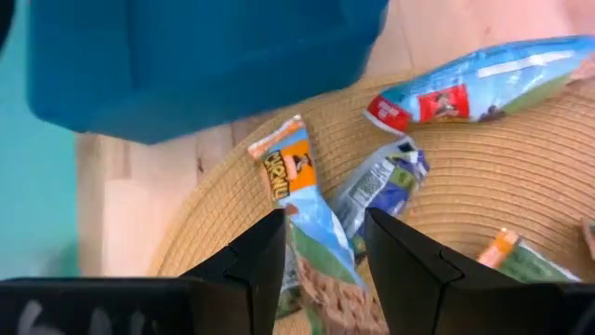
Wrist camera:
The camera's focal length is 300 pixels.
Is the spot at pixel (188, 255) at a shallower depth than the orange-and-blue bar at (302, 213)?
no
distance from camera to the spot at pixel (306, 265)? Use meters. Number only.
0.143
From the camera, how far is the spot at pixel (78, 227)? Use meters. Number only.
0.204
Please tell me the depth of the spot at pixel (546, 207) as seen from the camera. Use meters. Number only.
0.161
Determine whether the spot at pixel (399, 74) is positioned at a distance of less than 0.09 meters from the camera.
no
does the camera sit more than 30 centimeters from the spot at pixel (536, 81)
no
